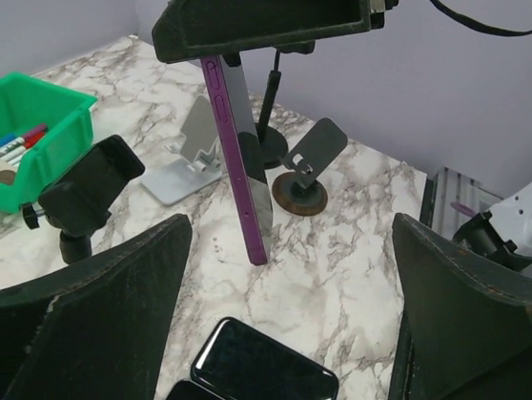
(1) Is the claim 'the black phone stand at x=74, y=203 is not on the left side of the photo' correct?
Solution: no
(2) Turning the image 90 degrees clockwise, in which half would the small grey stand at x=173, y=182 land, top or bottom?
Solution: top
